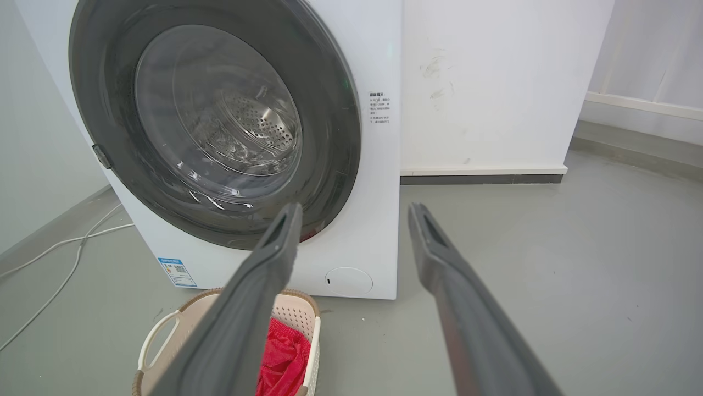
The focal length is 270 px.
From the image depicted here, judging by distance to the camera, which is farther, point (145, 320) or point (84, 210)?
point (84, 210)

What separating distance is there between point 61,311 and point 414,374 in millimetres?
996

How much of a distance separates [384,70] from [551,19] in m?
0.784

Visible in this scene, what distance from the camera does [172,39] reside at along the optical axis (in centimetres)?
41.3

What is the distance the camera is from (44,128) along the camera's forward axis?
3.209 ft

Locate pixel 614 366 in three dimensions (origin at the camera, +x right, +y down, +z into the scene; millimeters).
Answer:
(546, 350, 520)

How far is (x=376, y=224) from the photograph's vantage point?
0.536m

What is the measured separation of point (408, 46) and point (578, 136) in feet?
3.441

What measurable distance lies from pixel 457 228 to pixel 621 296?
43.7cm

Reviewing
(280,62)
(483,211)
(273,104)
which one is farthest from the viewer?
(483,211)

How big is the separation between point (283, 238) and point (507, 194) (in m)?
1.134

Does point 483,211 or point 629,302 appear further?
point 483,211

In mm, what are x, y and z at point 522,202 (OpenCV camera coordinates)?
(642, 25, 990)

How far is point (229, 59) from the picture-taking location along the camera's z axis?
0.432 m

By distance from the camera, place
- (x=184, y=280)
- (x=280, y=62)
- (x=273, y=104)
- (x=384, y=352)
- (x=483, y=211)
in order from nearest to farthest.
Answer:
(x=280, y=62)
(x=273, y=104)
(x=384, y=352)
(x=184, y=280)
(x=483, y=211)

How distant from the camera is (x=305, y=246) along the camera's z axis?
59.5cm

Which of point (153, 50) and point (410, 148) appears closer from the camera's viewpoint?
point (153, 50)

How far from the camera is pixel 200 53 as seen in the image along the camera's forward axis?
1.403 ft

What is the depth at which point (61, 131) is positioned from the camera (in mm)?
1038

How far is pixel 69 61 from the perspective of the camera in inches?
15.79

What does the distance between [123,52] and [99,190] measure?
3.767 feet

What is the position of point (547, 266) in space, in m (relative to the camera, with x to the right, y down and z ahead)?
(0.558, 0.199, 0.744)

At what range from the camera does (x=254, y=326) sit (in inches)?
2.73
